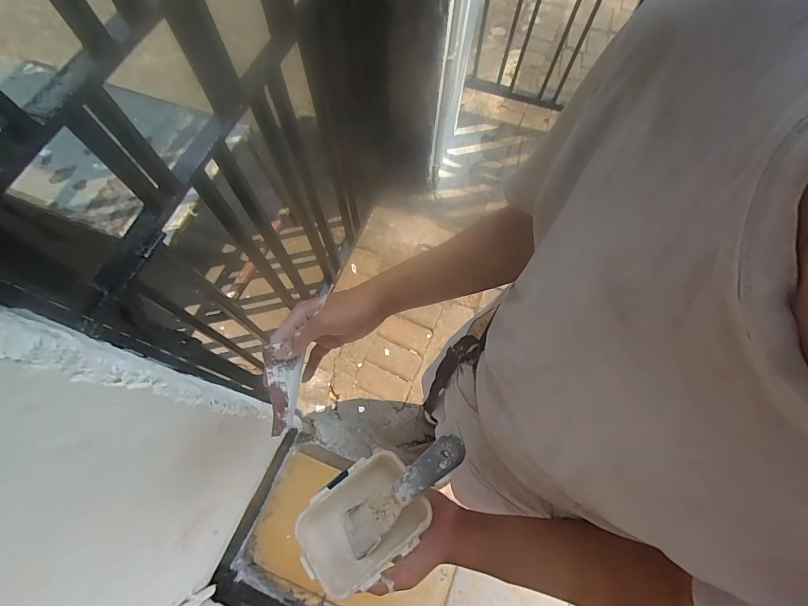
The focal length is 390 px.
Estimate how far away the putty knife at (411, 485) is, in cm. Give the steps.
Edge pixels: (348, 543), (456, 436)
Actual size across the view: about 16.8 cm
Size in pixels = sqrt((456 - 348)^2 + (543 - 436)^2) = 152 px
Distance from the camera = focal length * actual size / size in pixels = 390 * 16.8 / 152 = 43.1 cm
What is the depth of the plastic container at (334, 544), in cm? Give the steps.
Edge pixels: (318, 583), (425, 497)
Actual size across the view: about 15.6 cm
Size in pixels = sqrt((425 - 318)^2 + (583 - 497)^2) = 137 px
Distance from the camera = focal length * actual size / size in pixels = 390 * 15.6 / 137 = 44.4 cm
